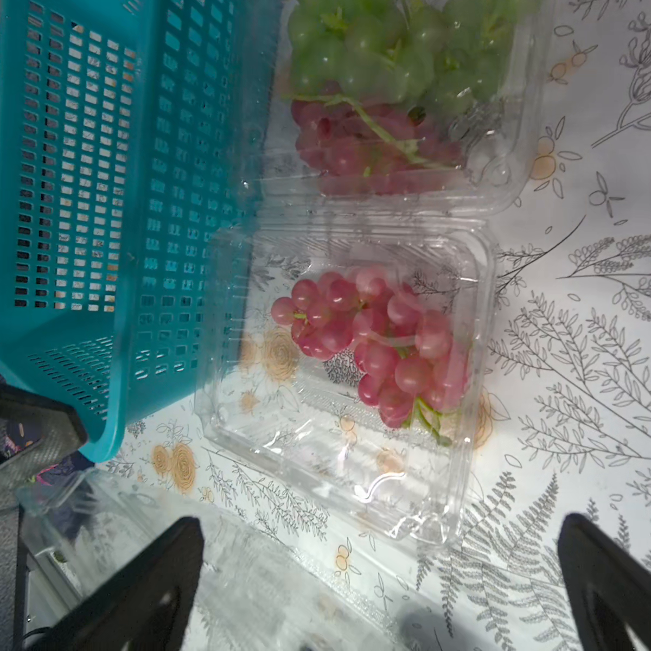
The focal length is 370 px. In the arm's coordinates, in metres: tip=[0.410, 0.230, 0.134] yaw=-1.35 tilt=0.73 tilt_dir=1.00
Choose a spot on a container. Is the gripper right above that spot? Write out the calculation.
Container: at (282, 408)
Where the gripper would land: (498, 436)
Gap right in the image ≈ -0.164 m
Gap up in the image ≈ -0.002 m
Image right, in the arm's axes = (cos(yaw), sin(yaw)) = (cos(-1.35), sin(-1.35)) = (0.219, -0.976)
Image up, in the arm's axes = (-sin(yaw), cos(yaw)) = (0.976, 0.219)
Move = gap right * image right + gap up * image up = -0.164 * (0.219, -0.976) + (-0.002) * (0.976, 0.219) = (-0.038, 0.160) m
New position = tip + move = (0.410, 0.230) + (-0.038, 0.160) = (0.372, 0.390) m
Length of the move = sqrt((-0.038)^2 + 0.160^2) = 0.164 m
Lined up (within 0.02 m)? 0.164 >= 0.02, so no
